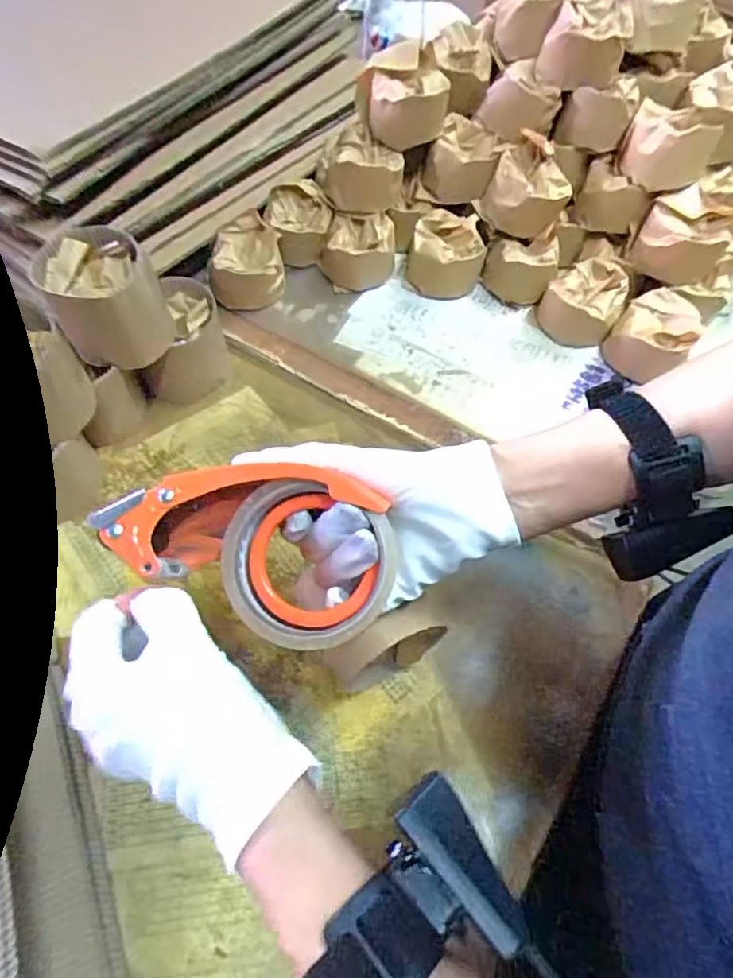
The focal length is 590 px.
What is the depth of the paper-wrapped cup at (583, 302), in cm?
59.6
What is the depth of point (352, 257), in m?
0.591
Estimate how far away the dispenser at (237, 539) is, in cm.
33.6
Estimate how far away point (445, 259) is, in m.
0.597
